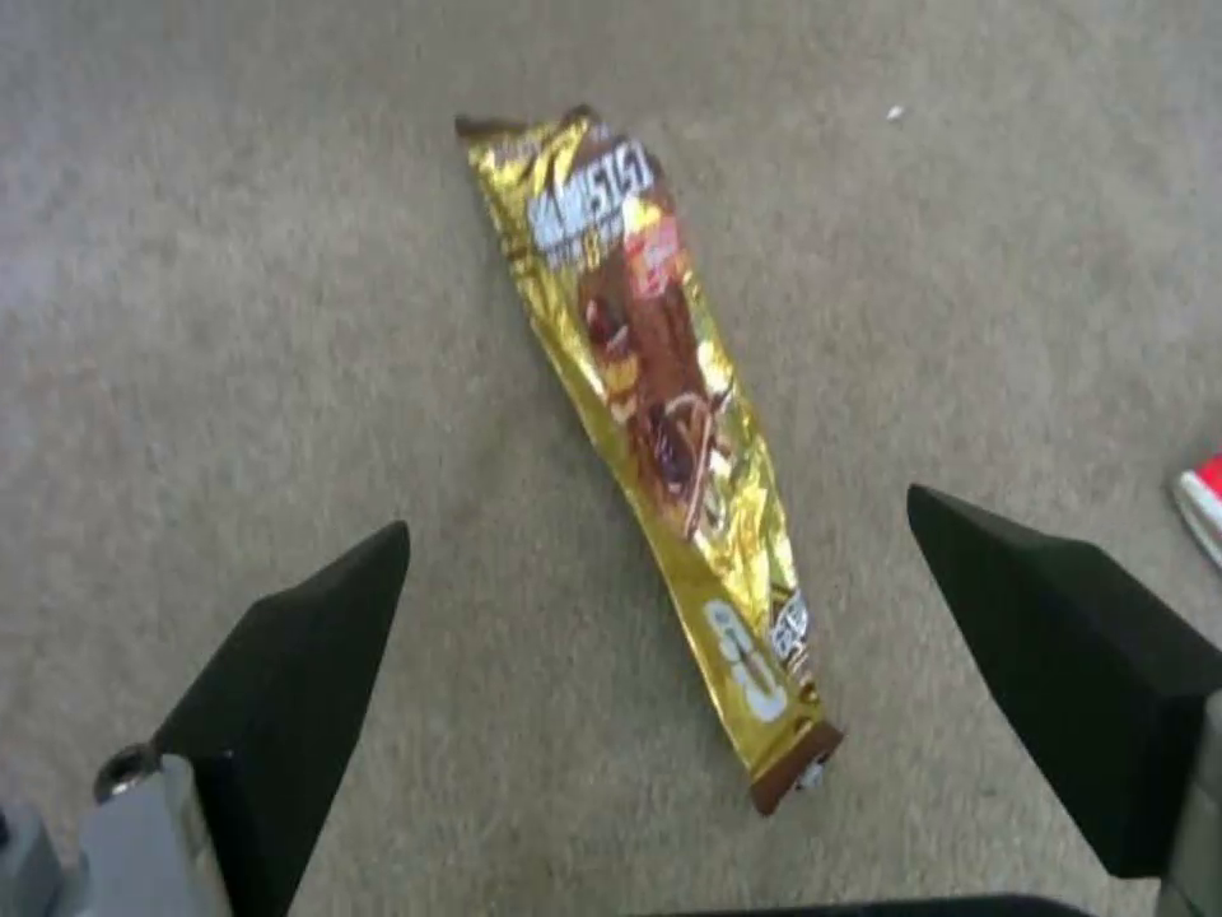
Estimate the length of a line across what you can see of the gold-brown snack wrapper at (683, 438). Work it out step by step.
Physical size ≈ 5.6 cm
Edges: (611, 467), (753, 412)
Size in the image = √((753 - 611)² + (467 - 412)²) = 152 px
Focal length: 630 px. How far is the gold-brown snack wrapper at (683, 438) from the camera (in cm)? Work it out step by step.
Distance from the camera = focal length × physical size / size in the image = 630 × 5.6 / 152 = 23.2 cm
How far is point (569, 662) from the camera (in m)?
0.208
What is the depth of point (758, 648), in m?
0.204
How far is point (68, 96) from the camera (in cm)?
24.7
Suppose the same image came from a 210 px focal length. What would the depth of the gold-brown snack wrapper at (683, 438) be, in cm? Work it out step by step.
Distance from the camera = focal length × physical size / size in the image = 210 × 5.6 / 152 = 7.7 cm
